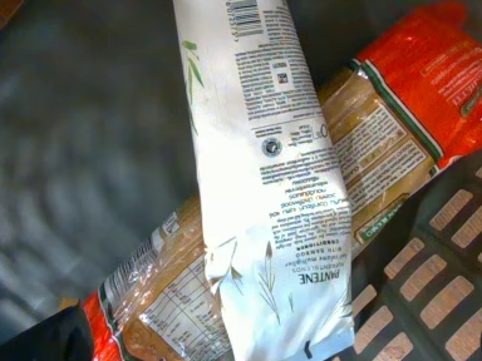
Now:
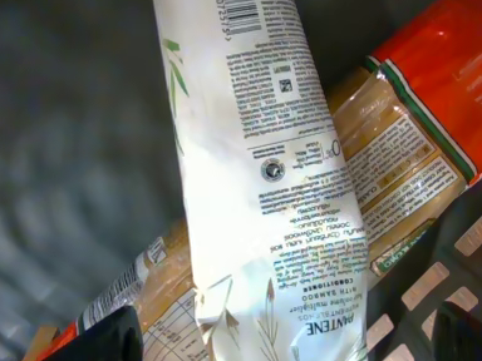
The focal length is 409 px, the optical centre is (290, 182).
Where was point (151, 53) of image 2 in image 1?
[169, 57]
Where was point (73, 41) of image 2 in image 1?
[103, 46]
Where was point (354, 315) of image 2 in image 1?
[340, 271]
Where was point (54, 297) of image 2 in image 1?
[78, 270]
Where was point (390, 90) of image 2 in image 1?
[370, 85]
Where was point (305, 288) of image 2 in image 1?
[298, 248]
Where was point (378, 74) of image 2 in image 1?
[359, 72]
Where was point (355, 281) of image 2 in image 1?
[341, 242]
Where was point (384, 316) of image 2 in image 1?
[369, 286]
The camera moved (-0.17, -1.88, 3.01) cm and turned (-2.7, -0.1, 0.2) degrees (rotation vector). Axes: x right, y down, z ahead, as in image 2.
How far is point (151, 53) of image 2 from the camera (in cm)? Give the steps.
Same point in image 1: (169, 57)
Lens distortion: small
With the camera's turn undone = (169, 57) rotated by (2.7, 0.1, -0.2) degrees = (167, 36)
Shift in y = 36 - 53 = -17 px
Pixels from centre = 36 - 182 = -146 px
Depth = (focal length × move down - pixels from centre × move ahead) / shift = (409 × (-1.88) - (-146) × 3.01) / (-17) = (-768.92 - (-439.46)) / (-17) = -329.46 / (-17) = 19.4 cm
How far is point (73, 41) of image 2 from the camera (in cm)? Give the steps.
Same point in image 1: (103, 46)
Lens distortion: small
With the camera's turn undone = (103, 46) rotated by (2.7, 0.1, -0.2) degrees = (100, 25)
Shift in x = 100 - 73 = 27 px
Pixels from centre = 100 - 290 = -190 px
Depth = (focal length × move right - pixels from centre × move ahead) / shift = (409 × (-0.17) - (-190) × 3.01) / 27 = (-69.53 - (-571.9)) / 27 = 502.37 / 27 = 18.6 cm
